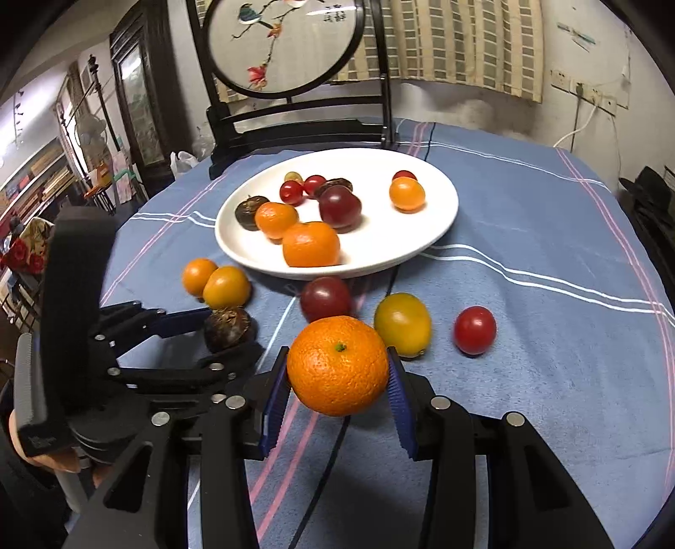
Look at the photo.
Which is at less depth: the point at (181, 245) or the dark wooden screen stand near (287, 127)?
The point at (181, 245) is in front.

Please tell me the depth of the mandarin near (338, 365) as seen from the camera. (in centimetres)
About 9.7 centimetres.

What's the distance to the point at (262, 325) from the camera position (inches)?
7.7 inches, roughly.

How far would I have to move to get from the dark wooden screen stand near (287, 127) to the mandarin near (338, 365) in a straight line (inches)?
Just about 18.2 inches.

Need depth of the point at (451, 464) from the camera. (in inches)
Around 2.0 inches.

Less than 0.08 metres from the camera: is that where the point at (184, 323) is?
no

